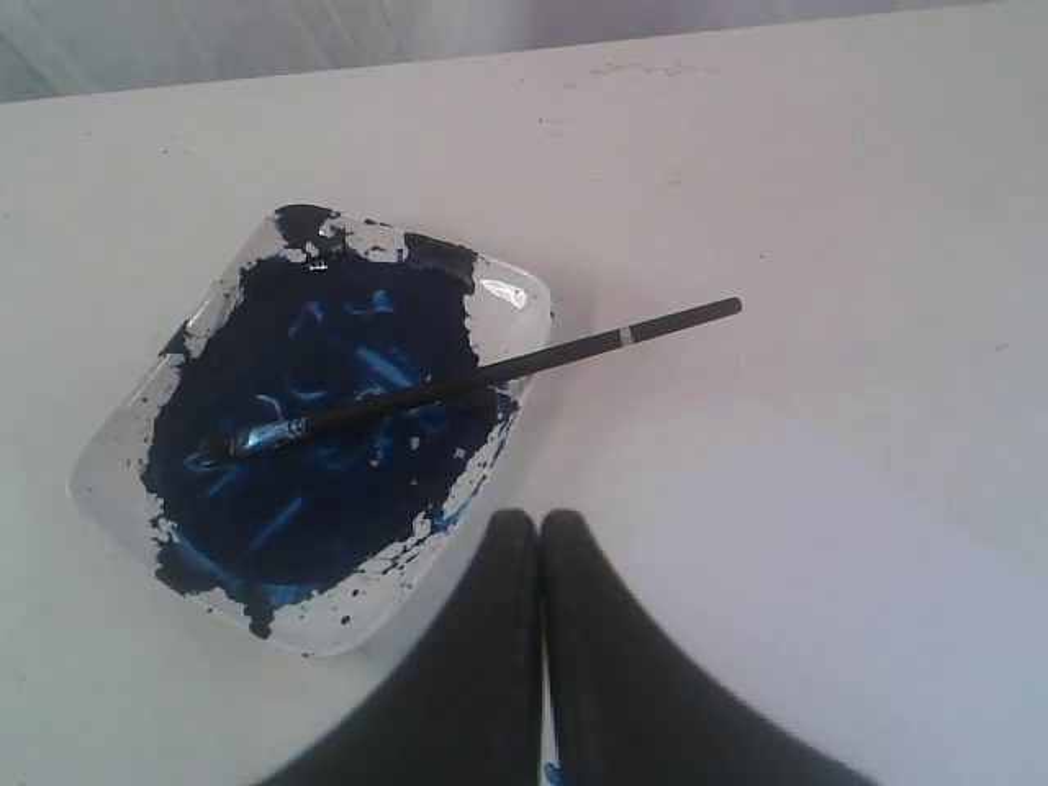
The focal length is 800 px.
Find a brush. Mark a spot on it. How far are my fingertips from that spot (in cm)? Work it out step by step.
Where the fingertips would meet: at (531, 583), depth: about 12.0 cm
Brush: at (252, 441), depth: about 45.7 cm
Ahead = object depth - fingertip depth = 45.7 - 12.0 = 33.7 cm
Right of the fingertips: about -15.3 cm
Down from the fingertips: about 1.4 cm
Total distance = sqrt(ahead^2 + right^2 + down^2) = sqrt(33.7^2 + (-15.3)^2 + 1.4^2) = 37.0 cm
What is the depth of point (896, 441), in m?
0.378
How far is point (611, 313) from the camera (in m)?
0.460
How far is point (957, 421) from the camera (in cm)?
37.6
